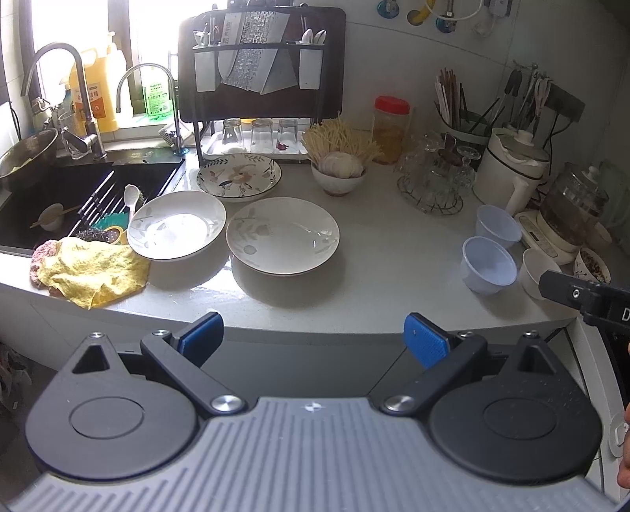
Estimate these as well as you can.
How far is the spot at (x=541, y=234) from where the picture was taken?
22.3 in
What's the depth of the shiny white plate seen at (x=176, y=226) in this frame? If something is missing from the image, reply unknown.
20.3 in
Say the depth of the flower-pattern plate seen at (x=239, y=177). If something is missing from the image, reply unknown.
25.0 in
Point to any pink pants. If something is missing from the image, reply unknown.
unknown
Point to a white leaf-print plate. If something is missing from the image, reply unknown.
(x=282, y=234)
